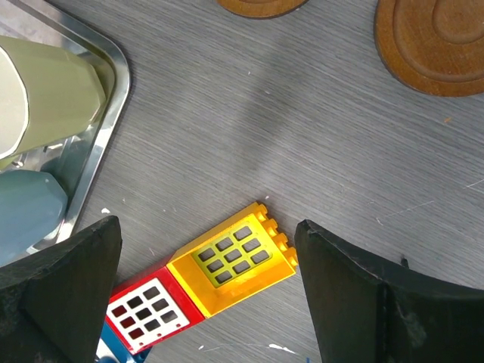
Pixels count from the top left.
Query: Compute the depth of the tray at (x=116, y=76) in camera coordinates. In mm, please.
Result: 297 mm
Query: Given the gripper's current pointing direction, how far ahead of the fingertips is the bare coaster at (x=460, y=41) in mm?
Result: 134 mm
Query: Exercise: find the lateral displacement from the fingertips to the bare coaster at (x=460, y=41). In mm, please.
Result: right: 172 mm
Query: Lateral offset direction of the tray at (x=116, y=76) relative to the TCP: left or right?
Result: left
